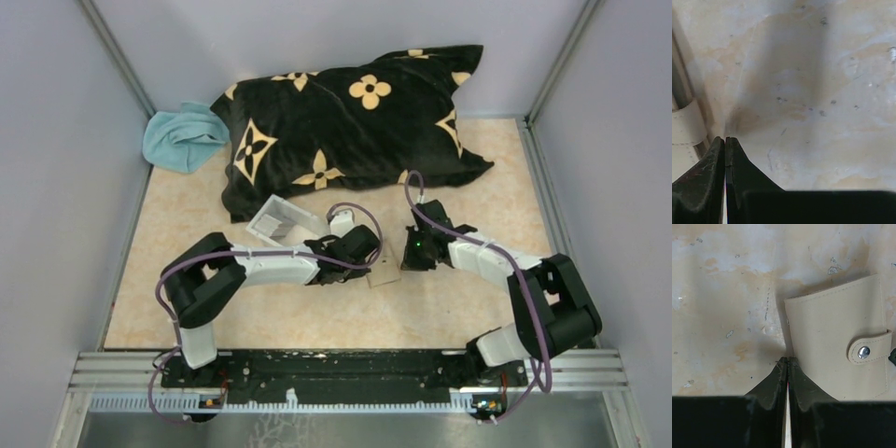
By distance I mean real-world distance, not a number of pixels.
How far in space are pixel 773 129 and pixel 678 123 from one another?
0.049 metres

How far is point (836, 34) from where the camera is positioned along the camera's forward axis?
11.9 centimetres

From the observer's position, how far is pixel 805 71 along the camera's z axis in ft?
0.424

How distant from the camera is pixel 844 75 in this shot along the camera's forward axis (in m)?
0.127

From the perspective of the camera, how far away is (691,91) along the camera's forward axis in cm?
14.4

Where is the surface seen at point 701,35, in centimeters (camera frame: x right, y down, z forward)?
(-3.9, -3.7, 12.7)

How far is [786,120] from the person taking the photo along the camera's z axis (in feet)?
0.470

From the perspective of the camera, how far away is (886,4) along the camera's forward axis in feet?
0.365

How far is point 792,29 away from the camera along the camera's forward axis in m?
0.121

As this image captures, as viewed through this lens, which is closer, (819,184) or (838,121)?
(838,121)

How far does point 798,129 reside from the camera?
0.145 metres

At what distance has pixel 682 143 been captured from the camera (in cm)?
13.8

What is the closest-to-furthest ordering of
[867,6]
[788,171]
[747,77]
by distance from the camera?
[867,6] < [747,77] < [788,171]

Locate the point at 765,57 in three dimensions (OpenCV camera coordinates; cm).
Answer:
(-0.9, -2.5, 12.9)

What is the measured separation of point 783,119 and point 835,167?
0.124 feet

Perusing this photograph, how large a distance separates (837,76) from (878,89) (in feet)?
0.060

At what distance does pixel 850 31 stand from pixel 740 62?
5.0 cm

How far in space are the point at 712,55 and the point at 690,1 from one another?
0.088ft

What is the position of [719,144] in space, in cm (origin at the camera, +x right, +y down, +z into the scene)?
(-3.0, 1.5, 12.5)

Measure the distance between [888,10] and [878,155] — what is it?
0.224 feet

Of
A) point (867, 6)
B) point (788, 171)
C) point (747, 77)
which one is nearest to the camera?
point (867, 6)

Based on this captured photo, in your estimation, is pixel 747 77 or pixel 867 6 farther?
pixel 747 77

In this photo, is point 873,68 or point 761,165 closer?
point 873,68
